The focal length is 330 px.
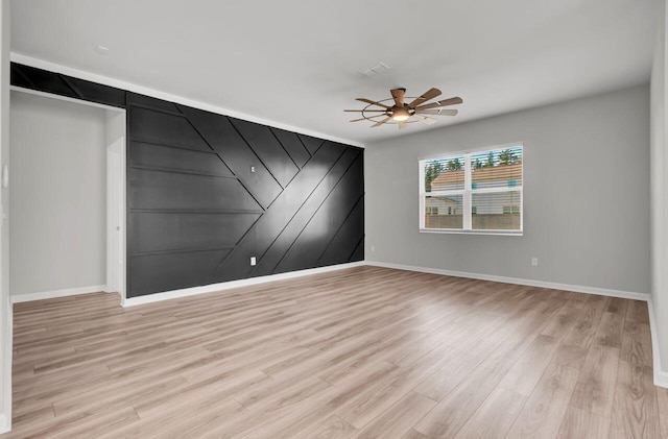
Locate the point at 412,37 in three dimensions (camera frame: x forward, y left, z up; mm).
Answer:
(3092, -746, 1728)

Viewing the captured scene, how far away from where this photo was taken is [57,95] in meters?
3.69

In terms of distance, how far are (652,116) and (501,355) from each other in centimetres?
325

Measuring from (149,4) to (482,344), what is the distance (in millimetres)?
3945

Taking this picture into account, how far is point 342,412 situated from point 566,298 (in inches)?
156

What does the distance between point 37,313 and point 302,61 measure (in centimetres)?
418

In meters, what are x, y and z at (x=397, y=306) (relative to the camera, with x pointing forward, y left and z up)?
(4.08, -0.79, -1.08)

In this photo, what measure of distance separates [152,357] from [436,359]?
2.25 metres

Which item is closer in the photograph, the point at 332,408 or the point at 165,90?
the point at 332,408

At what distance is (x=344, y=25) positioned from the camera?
2889 millimetres

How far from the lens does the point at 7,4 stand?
2186 millimetres

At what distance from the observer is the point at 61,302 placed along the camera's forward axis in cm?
424

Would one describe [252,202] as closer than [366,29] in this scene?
No

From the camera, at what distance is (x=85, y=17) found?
2.78 m

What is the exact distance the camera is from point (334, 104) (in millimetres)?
4930

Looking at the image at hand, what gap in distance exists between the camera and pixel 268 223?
5703 millimetres

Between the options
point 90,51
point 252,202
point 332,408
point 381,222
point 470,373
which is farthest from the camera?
point 381,222

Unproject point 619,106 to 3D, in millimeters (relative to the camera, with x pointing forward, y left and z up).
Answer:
(4422, -3863, 1525)

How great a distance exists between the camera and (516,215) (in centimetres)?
545

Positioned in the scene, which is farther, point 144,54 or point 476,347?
point 144,54

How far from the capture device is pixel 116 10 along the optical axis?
8.81 feet

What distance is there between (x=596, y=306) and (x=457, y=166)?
3103 mm

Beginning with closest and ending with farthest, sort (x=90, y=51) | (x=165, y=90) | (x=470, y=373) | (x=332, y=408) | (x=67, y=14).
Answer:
(x=332, y=408) → (x=470, y=373) → (x=67, y=14) → (x=90, y=51) → (x=165, y=90)
